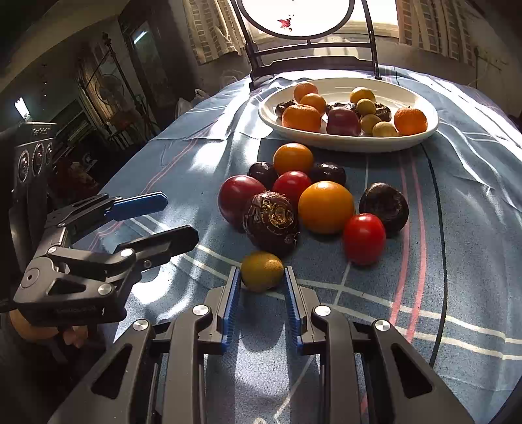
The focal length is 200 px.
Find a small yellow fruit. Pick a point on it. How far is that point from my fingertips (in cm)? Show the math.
Where the fingertips would meet: pixel (264, 277), depth ≈ 12.9 cm
Small yellow fruit: pixel (261, 270), depth ≈ 11.5 cm
Forward = object depth - fingertip depth = 11.5 - 12.9 = -1.4 cm
Right of the fingertips ≈ -0.1 cm
Down from the fingertips ≈ -0.8 cm
Straight-line distance = √(forward² + right² + down²) = √((-1.4)² + (-0.1)² + (-0.8)²) = 1.6 cm
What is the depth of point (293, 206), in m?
0.142
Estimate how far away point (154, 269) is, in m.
0.161
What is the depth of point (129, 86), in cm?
138.4
